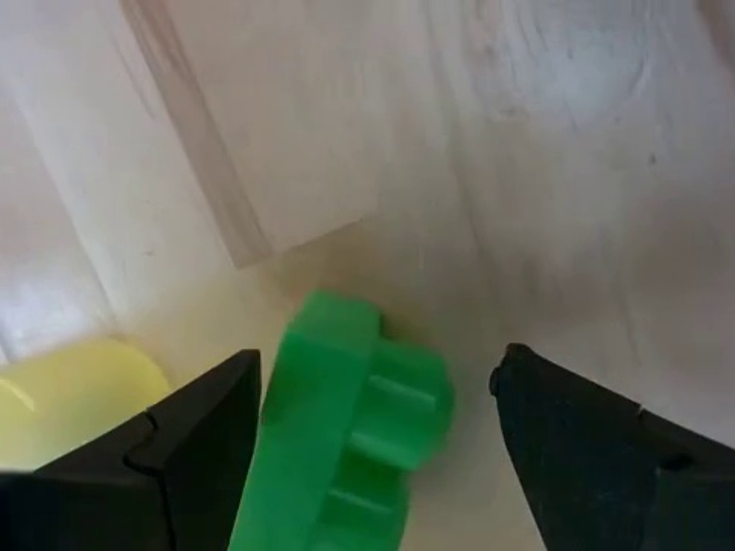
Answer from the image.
The point at (x=463, y=103) — depth? Tell me briefly.
Its depth is about 110 mm.

Which lies at a shorter distance from the camera: the point at (x=239, y=185) or the point at (x=74, y=342)? Tell me briefly.
The point at (x=239, y=185) sits closer.

I want to know how far the point at (x=58, y=293) is from the camera. Tell me briefly.
I'd estimate 143 mm.

Taking 200 mm as the threshold, is the point at (x=512, y=215) beyond it from the camera?
No.

How far is the point at (x=239, y=185) located from the point at (x=58, y=293)? Tell me briefly.
It comes to 70 mm.

Given 90 mm, is the point at (x=268, y=335) nearer the camera than that?
No.

depth from camera for the point at (x=43, y=282)
Tell me briefly.
144 mm from the camera.

